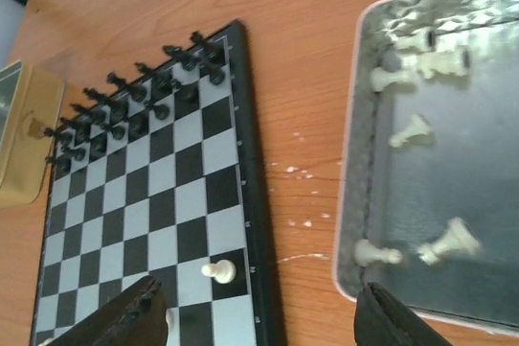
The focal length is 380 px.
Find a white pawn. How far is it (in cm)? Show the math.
Location: (456, 241)
Edges: (429, 265), (468, 231)
Size in the image = sqrt((468 - 429)^2 + (265 - 231)^2) = 52 px
Physical size ≈ 2.8 cm
Distance from the camera = focal length * physical size / size in the image = 380 * 2.8 / 52 = 20.5 cm
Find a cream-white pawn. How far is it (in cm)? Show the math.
Location: (222, 270)
Edges: (201, 271), (236, 271)
Size in the image = 236 - 201 = 35 px
Physical size ≈ 2.3 cm
Distance from the camera = focal length * physical size / size in the image = 380 * 2.3 / 35 = 25.0 cm
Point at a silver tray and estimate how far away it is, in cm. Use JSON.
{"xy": [494, 159], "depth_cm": 20.4}
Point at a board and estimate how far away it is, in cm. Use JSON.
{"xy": [173, 202], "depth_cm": 31.0}
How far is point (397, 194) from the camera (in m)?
0.227
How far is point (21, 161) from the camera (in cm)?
45.5
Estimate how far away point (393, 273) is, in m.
0.215
